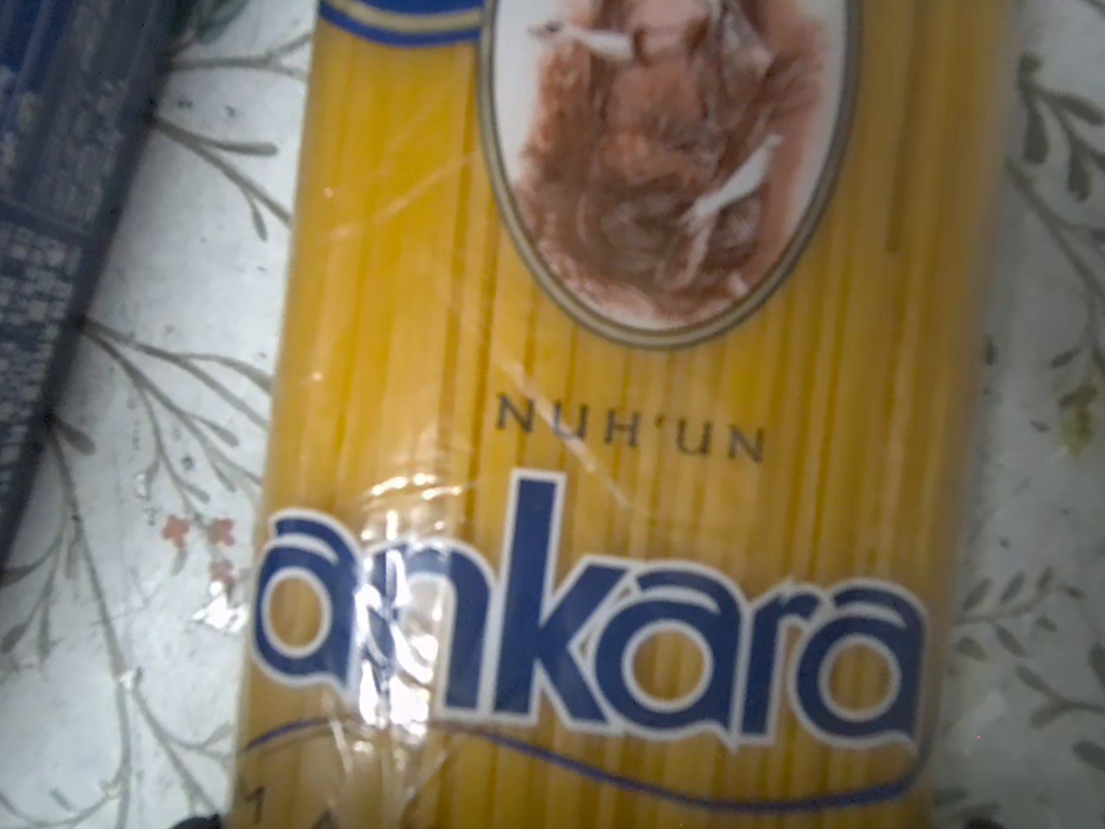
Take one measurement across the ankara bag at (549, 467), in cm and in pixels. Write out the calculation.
Real size ≈ 7.6 cm
Endpoints: (270, 435), (959, 516)
Size in the image = √((959 − 270)² + (516 − 435)²) = 694 px
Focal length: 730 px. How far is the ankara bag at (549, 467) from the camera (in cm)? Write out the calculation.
Distance = focal length × real size ÷ size in the image = 730 × 7.6 ÷ 694 = 8.0 cm
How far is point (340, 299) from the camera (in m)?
0.076
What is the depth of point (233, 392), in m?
0.101
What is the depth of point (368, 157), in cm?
7.6
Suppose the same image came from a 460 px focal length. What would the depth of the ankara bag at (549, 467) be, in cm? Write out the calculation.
Distance = focal length × real size ÷ size in the image = 460 × 7.6 ÷ 694 = 5.0 cm
